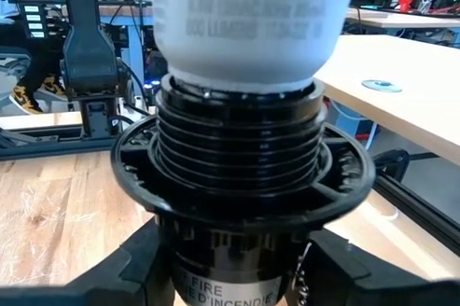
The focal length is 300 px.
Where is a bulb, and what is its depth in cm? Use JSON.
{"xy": [242, 46], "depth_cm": 5.6}
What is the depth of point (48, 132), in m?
0.454
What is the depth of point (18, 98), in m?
1.152
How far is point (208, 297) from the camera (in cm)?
7.8
